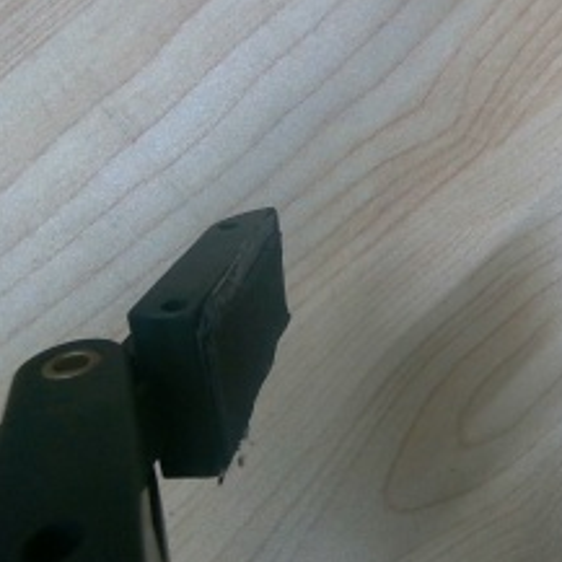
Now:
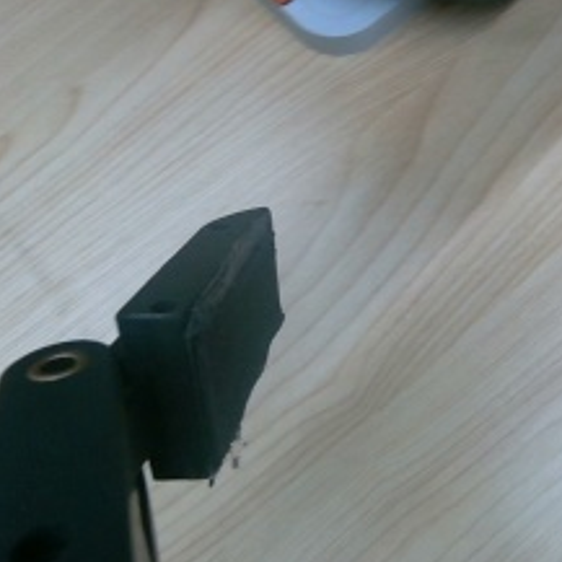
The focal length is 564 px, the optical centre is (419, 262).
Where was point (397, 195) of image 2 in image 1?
out of view
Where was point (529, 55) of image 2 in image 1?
out of view
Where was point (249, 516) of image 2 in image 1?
[308, 300]
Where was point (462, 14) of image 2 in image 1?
out of view
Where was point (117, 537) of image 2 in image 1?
on the gripper
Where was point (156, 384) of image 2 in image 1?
on the gripper
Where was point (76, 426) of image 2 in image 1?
on the gripper
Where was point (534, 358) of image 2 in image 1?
out of view
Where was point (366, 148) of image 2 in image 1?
out of view
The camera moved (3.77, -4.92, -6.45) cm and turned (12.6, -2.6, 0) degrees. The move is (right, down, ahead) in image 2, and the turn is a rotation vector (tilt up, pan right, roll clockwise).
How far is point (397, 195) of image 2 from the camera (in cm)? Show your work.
Same point in image 1: out of view, so can't triangulate
Estimated depth ~ 21.7 cm
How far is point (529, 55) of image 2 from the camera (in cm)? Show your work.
Same point in image 1: out of view, so can't triangulate
Estimated depth ~ 23.2 cm
